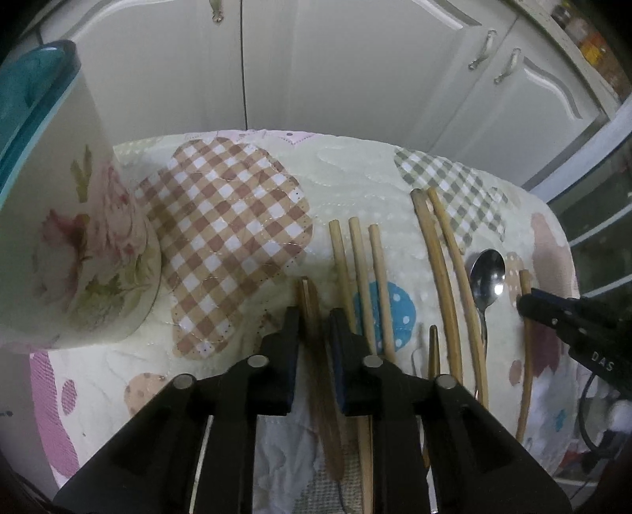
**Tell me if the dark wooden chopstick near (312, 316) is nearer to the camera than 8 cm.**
Nope

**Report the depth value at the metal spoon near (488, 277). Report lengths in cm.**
Approximately 13.4 cm

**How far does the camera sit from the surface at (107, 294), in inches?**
Approximately 2.7 in

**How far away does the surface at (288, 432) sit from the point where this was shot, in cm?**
Approximately 10.4 cm

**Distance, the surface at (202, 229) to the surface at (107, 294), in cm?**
Approximately 7.3 cm

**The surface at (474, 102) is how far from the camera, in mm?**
Approximately 354 mm

